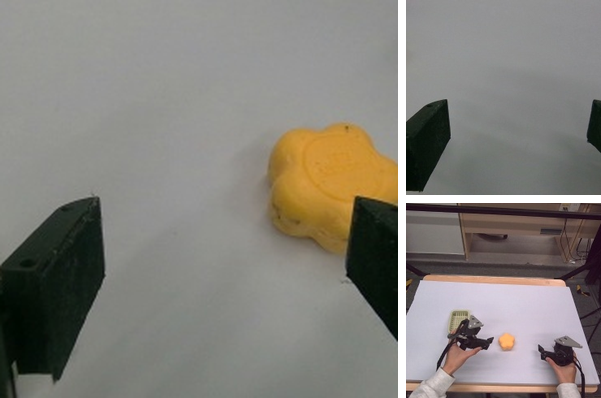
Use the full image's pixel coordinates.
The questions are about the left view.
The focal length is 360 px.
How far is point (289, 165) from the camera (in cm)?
16.5
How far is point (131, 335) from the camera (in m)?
0.156
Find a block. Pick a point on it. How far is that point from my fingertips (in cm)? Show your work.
Where the fingertips would meet: at (220, 219), depth ≈ 11.2 cm
Block: at (334, 183), depth ≈ 15.7 cm
Ahead = object depth - fingertip depth = 15.7 - 11.2 = 4.5 cm
Right of the fingertips ≈ 5.4 cm
Down from the fingertips ≈ -1.3 cm
Distance = √(ahead² + right² + down²) = √(4.5² + 5.4² + (-1.3)²) = 7.1 cm
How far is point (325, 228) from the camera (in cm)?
15.7
